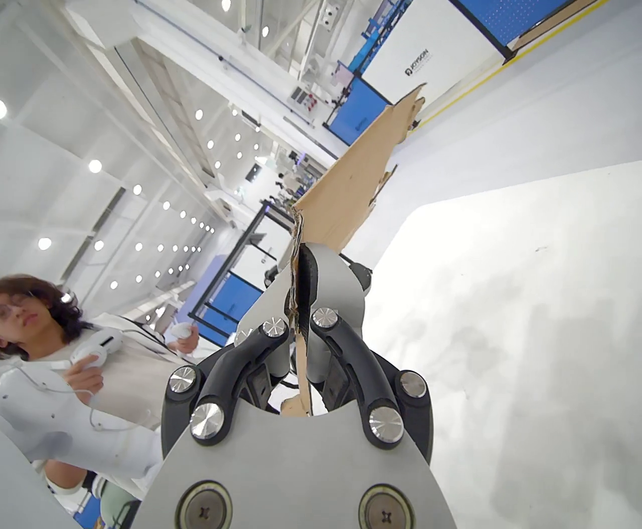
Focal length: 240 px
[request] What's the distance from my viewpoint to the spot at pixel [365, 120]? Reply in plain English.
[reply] I'd estimate 3.27 m.
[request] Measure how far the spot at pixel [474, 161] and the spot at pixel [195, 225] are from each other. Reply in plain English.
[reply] Straight line: 5.81 m.
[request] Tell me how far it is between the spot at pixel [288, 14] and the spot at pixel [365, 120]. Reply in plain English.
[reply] About 2.52 m, straight-line.
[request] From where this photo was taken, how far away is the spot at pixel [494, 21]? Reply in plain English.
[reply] I'd estimate 1.78 m.
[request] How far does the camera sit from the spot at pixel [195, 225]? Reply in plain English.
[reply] It's about 5.92 m away.
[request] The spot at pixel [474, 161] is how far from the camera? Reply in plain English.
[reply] About 1.70 m from the camera.
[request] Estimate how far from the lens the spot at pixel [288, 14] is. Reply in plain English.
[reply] It's roughly 3.81 m from the lens.
